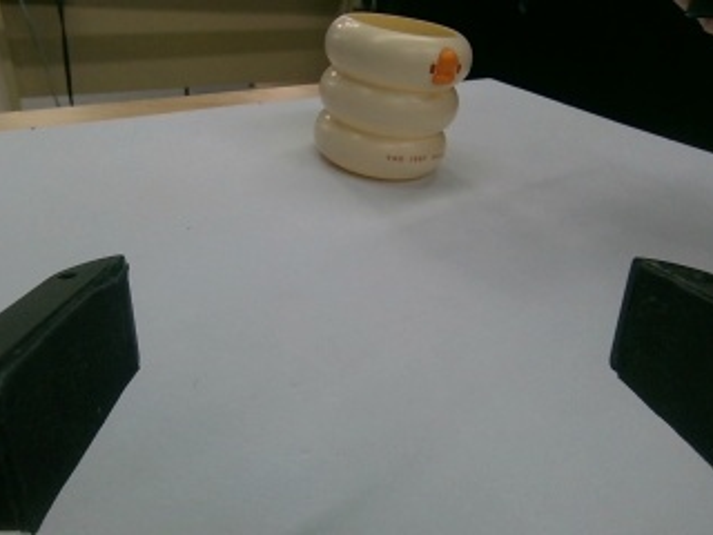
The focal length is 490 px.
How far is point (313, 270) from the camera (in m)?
0.255
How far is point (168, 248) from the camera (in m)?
0.254
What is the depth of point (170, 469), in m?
0.155
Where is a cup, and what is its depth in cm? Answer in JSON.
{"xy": [399, 59], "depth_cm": 30.4}
